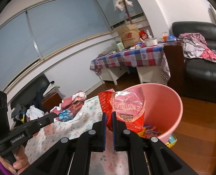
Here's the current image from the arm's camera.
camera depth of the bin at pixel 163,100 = 26 cm.
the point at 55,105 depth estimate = 66 cm.
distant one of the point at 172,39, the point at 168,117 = The point at 172,39.
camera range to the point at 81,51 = 151 cm.
